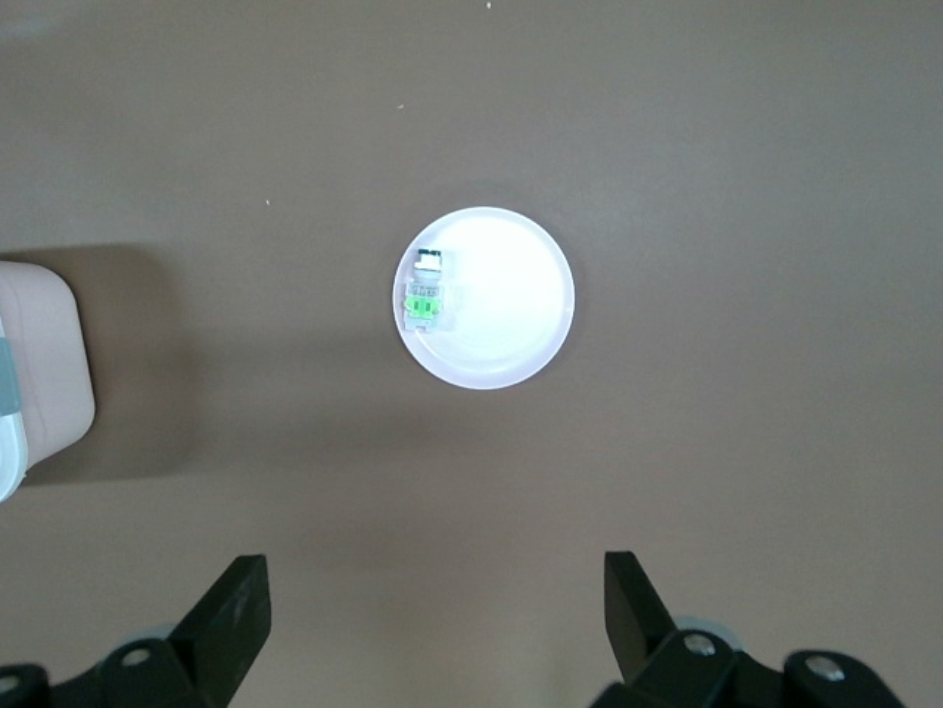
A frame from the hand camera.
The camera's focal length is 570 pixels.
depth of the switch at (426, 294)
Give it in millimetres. I'd estimate 569 millimetres.
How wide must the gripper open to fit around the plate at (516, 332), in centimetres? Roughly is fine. Somewhere near 19 centimetres.
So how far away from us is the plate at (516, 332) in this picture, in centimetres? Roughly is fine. 60 centimetres from the camera.
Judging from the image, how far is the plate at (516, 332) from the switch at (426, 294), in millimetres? About 102 millimetres, straight-line.
